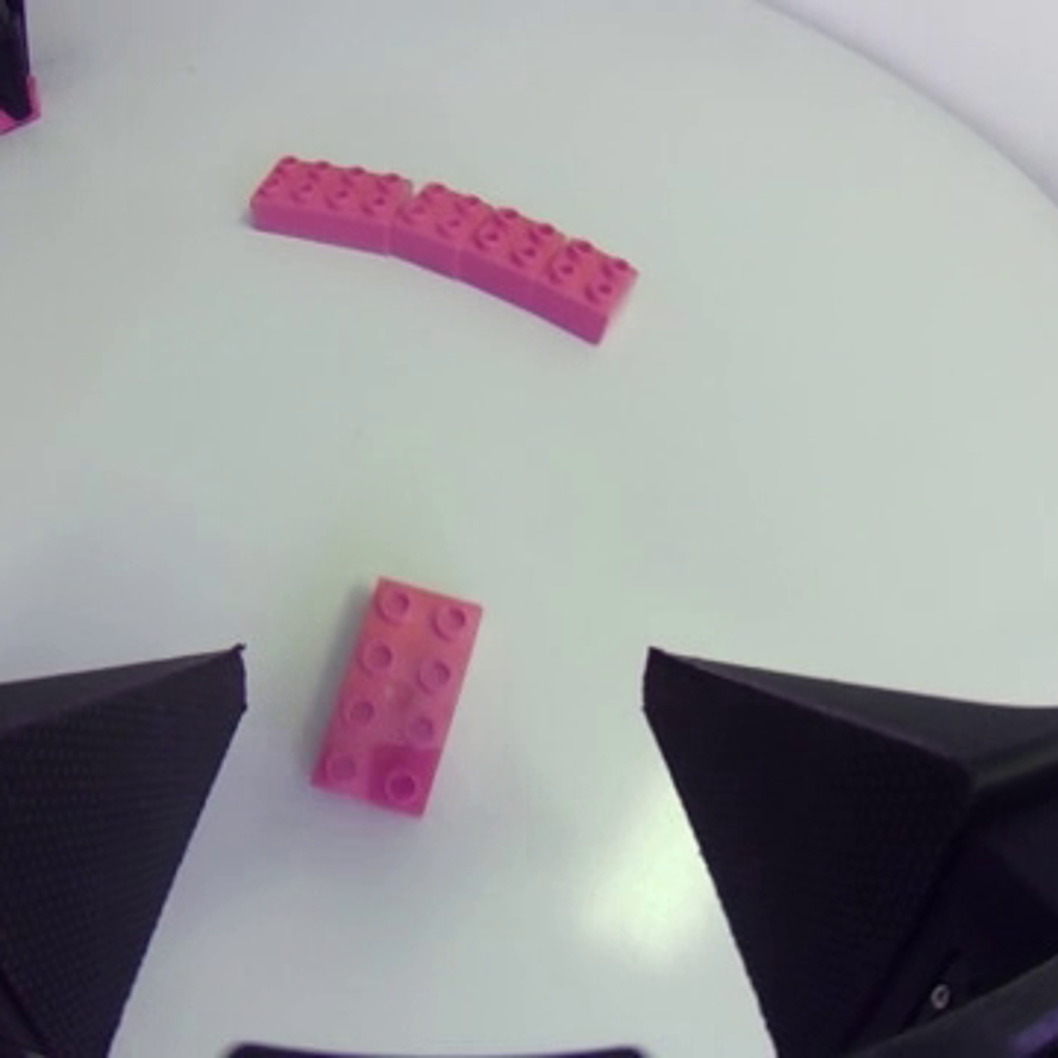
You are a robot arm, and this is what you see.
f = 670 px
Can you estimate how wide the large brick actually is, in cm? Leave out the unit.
3.2
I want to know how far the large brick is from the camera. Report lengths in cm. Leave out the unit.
17.2
